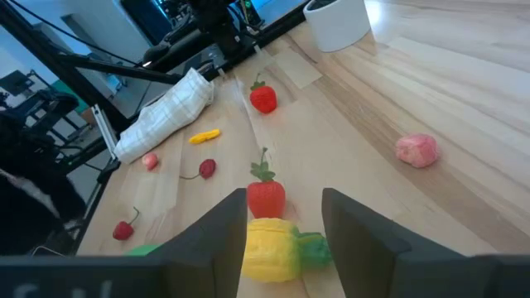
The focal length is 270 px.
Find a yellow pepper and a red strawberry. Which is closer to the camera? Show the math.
Yellow pepper: pixel (201, 136), depth ≈ 46.5 cm
Red strawberry: pixel (263, 100), depth ≈ 41.5 cm
Comparison: 41.5 < 46.5
Answer: red strawberry
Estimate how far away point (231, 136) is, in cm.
43.1
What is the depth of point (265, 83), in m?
0.516
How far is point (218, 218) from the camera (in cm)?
7.7
